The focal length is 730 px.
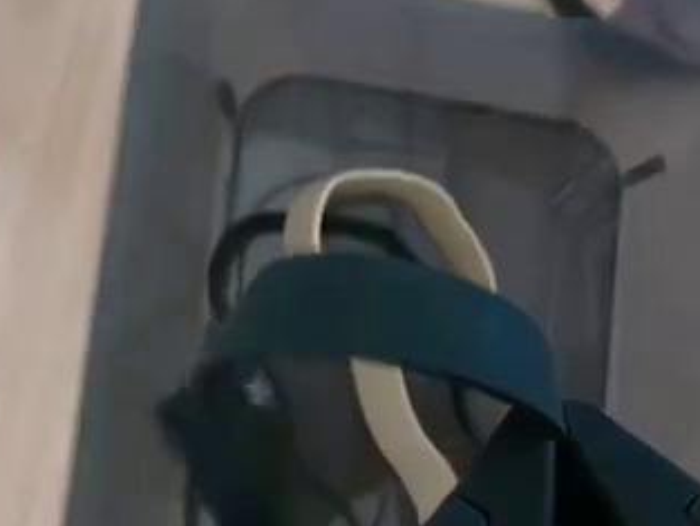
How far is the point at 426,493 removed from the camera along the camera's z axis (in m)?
0.191

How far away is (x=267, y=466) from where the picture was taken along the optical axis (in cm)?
20.2

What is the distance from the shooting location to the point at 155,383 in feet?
0.674

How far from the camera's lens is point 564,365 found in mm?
213

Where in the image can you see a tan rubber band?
(394, 412)

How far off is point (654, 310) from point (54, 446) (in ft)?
0.546

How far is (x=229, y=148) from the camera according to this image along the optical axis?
0.705 ft

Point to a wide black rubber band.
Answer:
(372,312)

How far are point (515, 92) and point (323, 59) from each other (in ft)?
0.189

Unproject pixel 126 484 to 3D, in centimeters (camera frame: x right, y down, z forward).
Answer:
(-5.8, 5.9, 20.2)

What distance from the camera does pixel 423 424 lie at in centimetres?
20.0

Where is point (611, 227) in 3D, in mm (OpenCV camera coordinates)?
(82, -11, 219)

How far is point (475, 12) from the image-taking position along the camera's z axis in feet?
0.711

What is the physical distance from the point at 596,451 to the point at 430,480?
115mm

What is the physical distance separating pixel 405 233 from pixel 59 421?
0.104 meters

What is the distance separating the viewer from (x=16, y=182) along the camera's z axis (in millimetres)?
210
